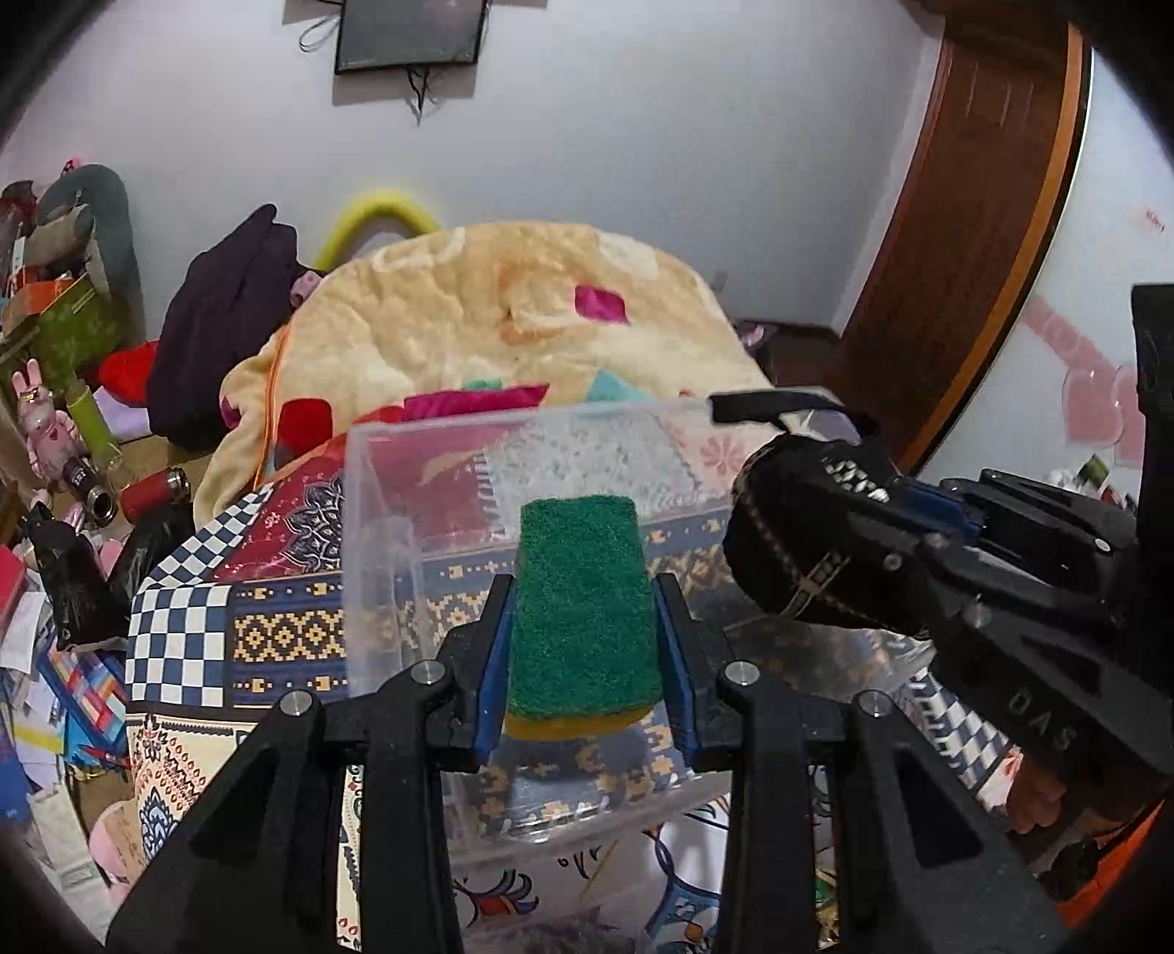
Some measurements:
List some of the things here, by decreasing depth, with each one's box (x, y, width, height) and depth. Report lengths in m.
- yellow foam tube: [314, 189, 126, 82], 1.064 m
- beige blanket: [195, 222, 573, 303], 0.611 m
- clear plastic container: [343, 400, 572, 466], 0.210 m

